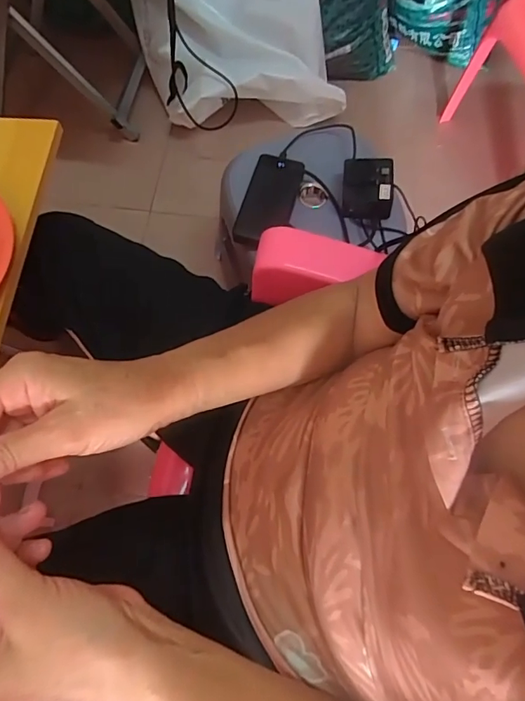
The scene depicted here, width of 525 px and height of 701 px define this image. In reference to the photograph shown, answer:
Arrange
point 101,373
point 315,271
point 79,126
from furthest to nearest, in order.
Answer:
point 79,126
point 315,271
point 101,373

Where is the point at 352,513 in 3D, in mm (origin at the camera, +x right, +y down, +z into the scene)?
(56, 102, 304)

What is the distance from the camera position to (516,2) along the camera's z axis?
0.77 m

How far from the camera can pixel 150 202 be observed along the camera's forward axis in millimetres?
1049

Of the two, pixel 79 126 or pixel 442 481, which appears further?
pixel 79 126

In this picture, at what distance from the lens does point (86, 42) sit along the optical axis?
1048 mm

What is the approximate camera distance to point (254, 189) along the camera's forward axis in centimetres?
68.9

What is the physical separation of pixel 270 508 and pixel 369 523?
90mm

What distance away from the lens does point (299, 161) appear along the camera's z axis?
708mm

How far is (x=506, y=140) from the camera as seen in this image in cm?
117.6

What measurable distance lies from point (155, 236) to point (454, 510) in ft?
3.06

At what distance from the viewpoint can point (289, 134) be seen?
1.10 m

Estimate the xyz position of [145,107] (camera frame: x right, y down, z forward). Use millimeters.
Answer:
(-278, -579, 1088)

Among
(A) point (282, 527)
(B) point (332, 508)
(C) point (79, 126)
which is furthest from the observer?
(C) point (79, 126)

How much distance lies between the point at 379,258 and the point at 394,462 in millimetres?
254

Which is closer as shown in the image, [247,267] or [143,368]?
[143,368]

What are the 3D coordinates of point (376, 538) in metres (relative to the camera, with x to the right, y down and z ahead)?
(0.067, 0.110, 0.285)

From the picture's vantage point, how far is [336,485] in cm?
31.7

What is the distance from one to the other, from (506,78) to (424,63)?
0.20 m

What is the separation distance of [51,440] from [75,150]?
1.05 meters

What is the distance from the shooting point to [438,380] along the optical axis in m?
0.26

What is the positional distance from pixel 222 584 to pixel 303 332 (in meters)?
0.23

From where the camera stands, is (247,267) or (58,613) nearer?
(58,613)
